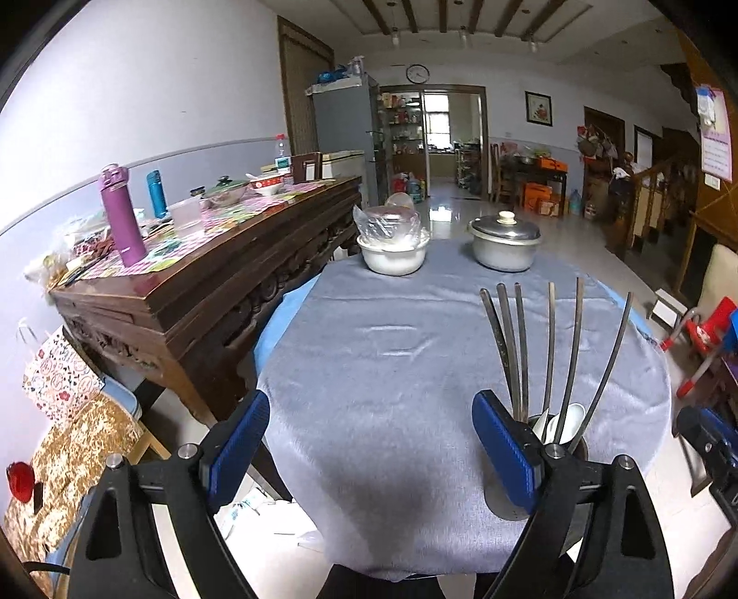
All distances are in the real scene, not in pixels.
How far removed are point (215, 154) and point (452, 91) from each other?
401.1 centimetres

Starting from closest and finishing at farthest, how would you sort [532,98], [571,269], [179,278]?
1. [179,278]
2. [571,269]
3. [532,98]

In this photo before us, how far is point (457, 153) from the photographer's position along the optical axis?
4.249 metres

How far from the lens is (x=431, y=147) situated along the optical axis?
14.029 ft

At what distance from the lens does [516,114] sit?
3281mm

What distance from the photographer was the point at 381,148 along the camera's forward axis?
10.113 ft

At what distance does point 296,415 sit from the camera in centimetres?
36.9

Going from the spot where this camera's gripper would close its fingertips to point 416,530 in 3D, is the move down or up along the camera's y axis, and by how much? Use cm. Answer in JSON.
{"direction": "down", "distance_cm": 18.8}

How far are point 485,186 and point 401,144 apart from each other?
160.5cm

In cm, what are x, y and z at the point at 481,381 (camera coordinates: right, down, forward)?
(16.9, 9.8, 39.3)

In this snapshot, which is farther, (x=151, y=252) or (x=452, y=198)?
(x=452, y=198)

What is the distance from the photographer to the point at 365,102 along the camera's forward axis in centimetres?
236.9

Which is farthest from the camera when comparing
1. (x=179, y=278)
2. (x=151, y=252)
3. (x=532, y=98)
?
(x=532, y=98)

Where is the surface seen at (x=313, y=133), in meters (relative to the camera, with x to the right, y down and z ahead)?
(-0.613, -2.047, 2.650)

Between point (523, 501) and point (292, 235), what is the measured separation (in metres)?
0.673

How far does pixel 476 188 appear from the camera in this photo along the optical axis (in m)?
4.428

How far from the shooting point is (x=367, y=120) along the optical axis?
2.494 m

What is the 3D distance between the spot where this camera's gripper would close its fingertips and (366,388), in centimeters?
28.4

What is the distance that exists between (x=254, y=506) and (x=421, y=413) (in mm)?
683

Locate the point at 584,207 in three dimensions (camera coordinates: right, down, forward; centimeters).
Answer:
(368.1, -186.1, 351.4)

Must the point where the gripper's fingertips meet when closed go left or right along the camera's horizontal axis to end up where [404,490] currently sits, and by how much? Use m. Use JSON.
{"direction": "right", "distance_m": 0.040}

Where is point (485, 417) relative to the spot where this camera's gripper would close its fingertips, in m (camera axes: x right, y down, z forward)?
(0.047, 0.006, -0.029)

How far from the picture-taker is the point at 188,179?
4.136 ft

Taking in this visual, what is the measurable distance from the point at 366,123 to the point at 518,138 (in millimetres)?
2806

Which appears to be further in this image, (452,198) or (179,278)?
(452,198)

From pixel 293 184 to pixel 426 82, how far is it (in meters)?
4.238

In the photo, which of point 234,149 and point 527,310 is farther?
point 234,149
